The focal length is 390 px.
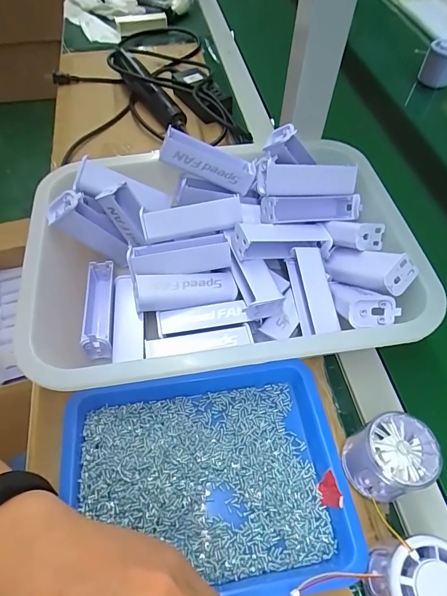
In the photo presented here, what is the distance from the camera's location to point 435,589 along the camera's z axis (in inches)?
9.37

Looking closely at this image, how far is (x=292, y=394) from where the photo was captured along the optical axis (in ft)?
1.201

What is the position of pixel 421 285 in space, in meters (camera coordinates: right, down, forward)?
(0.172, -0.011, 0.340)

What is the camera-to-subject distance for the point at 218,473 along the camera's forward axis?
1.058 ft

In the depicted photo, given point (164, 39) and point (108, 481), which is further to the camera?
point (164, 39)

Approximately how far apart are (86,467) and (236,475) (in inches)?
4.84

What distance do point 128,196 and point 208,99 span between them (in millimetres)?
252

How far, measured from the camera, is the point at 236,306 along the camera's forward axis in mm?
395

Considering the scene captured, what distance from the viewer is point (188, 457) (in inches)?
12.84

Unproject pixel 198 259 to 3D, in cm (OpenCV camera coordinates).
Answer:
(-2.6, -3.9, 39.2)

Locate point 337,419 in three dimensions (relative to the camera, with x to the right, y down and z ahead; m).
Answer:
(0.105, 0.112, 0.357)

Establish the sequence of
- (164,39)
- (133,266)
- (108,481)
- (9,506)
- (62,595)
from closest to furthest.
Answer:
(62,595)
(9,506)
(108,481)
(133,266)
(164,39)

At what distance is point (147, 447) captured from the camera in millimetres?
328

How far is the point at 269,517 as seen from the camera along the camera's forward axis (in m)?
0.304

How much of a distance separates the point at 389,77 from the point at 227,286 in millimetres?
918

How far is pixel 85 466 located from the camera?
31.5cm

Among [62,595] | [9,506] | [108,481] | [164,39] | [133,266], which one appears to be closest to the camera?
[62,595]

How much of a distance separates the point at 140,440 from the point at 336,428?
17.5 centimetres

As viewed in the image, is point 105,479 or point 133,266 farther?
point 133,266

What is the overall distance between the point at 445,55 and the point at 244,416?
68.9 cm

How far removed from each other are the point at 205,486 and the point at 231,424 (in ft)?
0.185

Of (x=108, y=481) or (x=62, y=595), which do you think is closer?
(x=62, y=595)

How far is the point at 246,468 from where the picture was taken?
1.066ft
